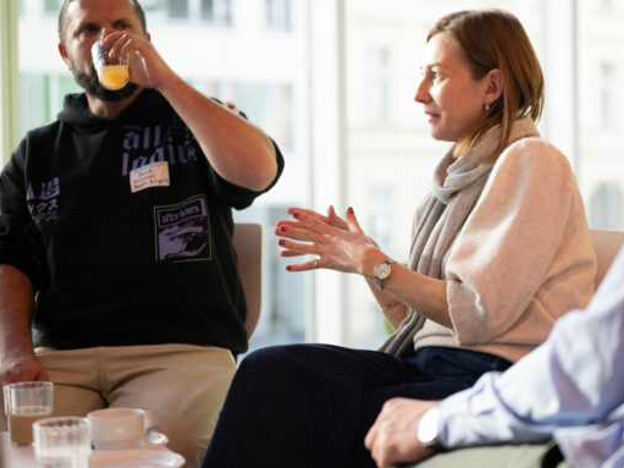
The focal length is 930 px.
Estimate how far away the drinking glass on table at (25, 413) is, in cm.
175.4
